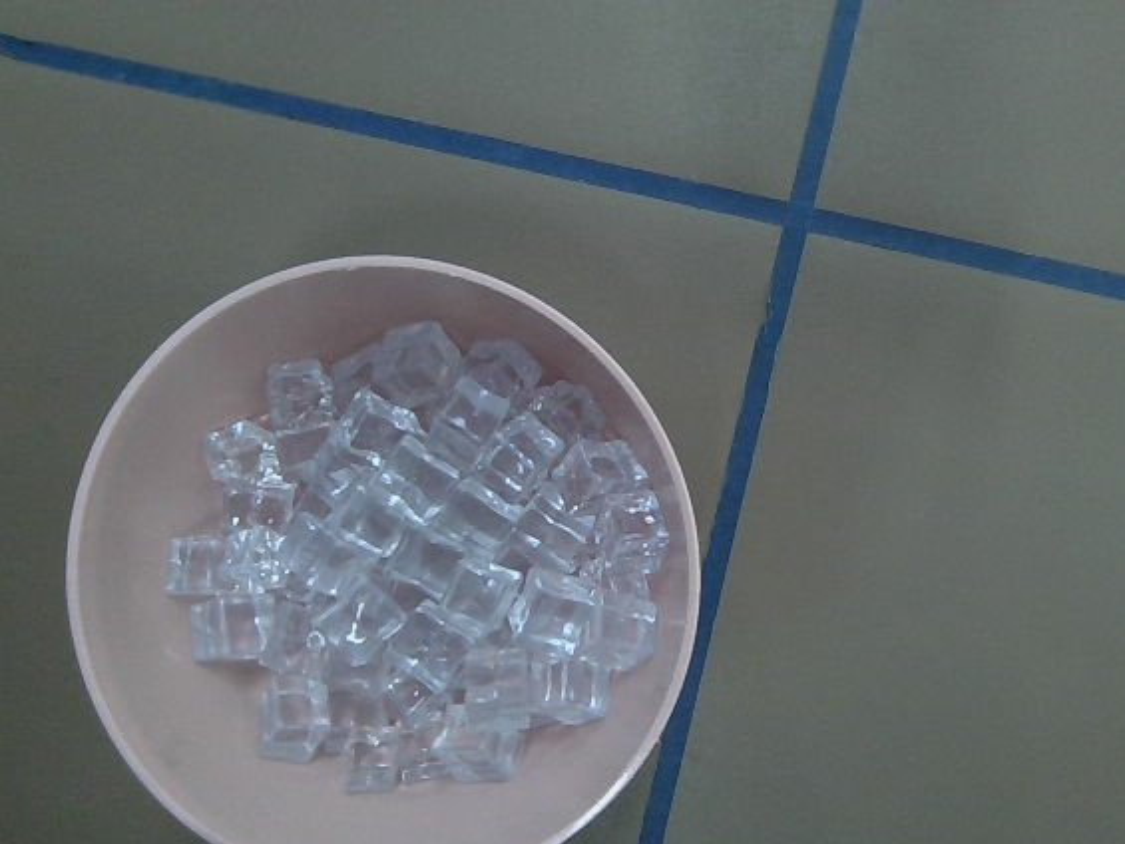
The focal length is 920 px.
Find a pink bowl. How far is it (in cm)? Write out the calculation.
Location: (180, 717)
Opposite edges: (68, 576), (697, 576)
Size in the image = 697 - 68 = 629 px
True size ~ 20.1 cm
Depth = focal length * true size / size in the image = 920 * 20.1 / 629 = 29.4 cm
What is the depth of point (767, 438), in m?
0.379
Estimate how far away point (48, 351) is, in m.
0.390
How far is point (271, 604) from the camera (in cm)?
33.6
